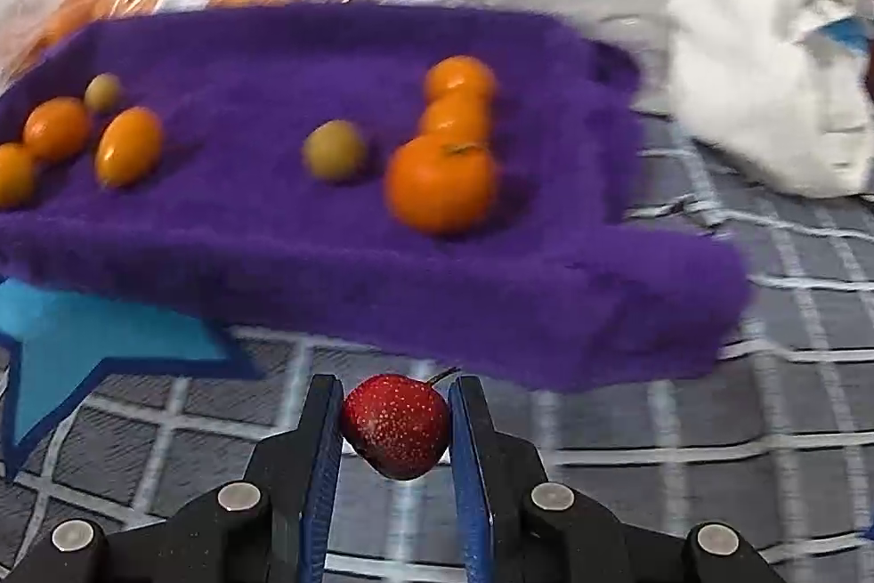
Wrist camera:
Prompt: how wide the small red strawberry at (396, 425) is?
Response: Probably around 2.3 cm.

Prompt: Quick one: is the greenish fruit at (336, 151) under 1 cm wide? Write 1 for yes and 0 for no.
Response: 0

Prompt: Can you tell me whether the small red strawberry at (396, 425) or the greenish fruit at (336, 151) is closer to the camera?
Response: The small red strawberry, by the look of it.

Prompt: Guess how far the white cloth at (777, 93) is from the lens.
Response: 20.8 cm from the camera.

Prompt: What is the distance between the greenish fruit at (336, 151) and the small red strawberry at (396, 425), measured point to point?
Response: 15.4 cm

